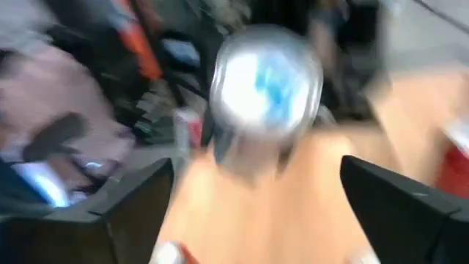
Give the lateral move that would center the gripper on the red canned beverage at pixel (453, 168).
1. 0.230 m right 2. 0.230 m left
1
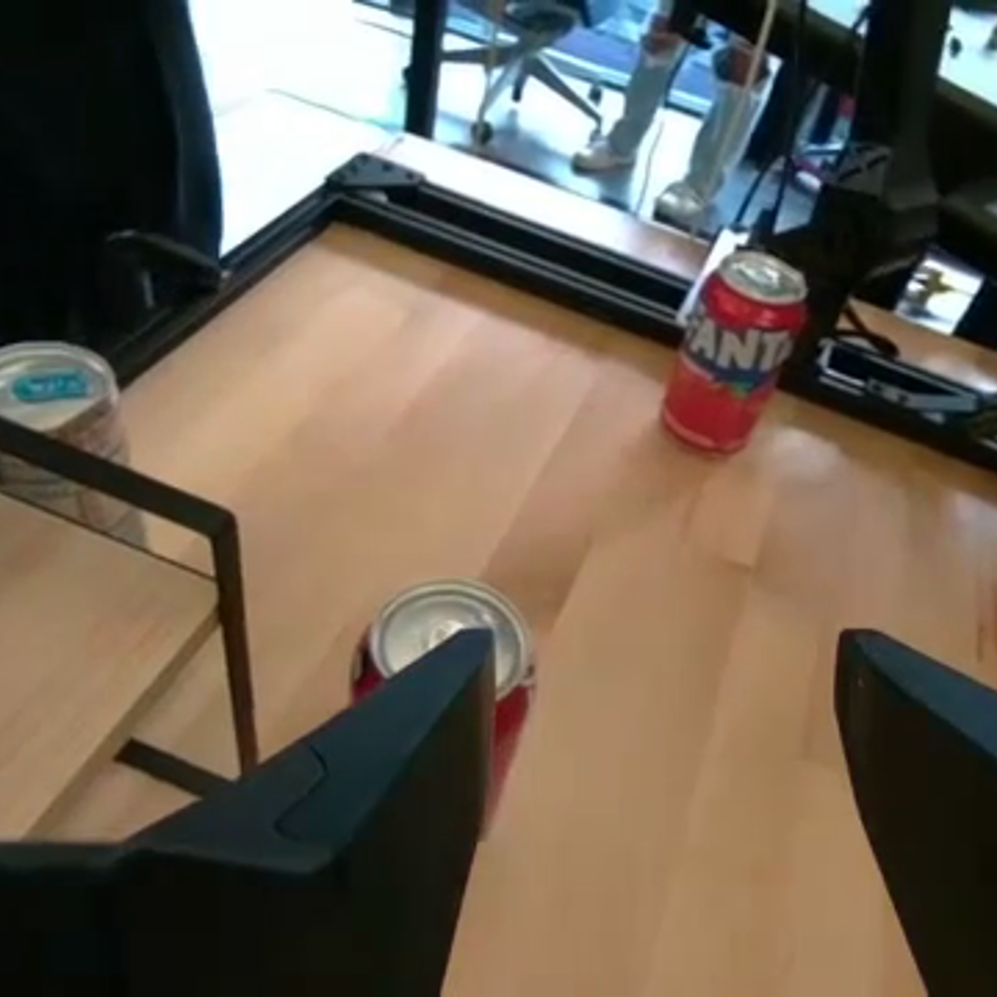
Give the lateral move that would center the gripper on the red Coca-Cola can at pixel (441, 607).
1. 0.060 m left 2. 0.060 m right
1
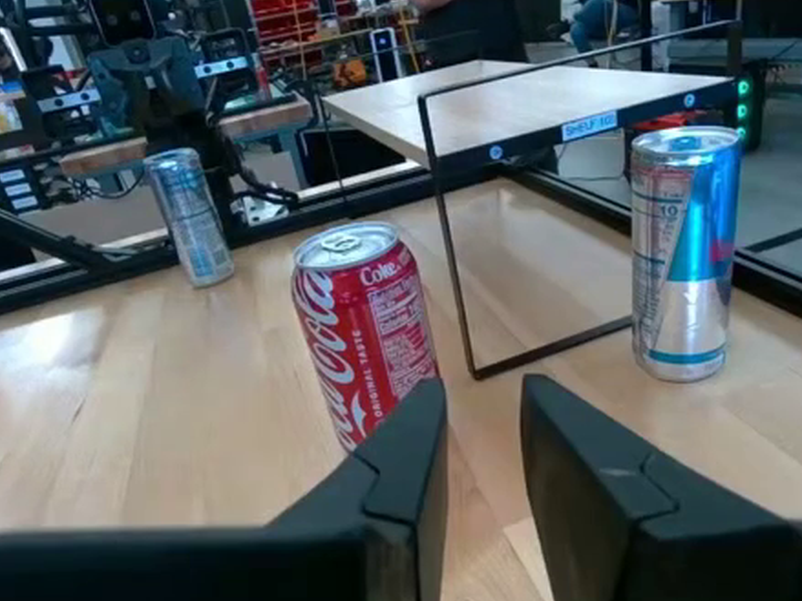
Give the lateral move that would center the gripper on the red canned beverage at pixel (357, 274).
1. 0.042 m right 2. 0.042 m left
2
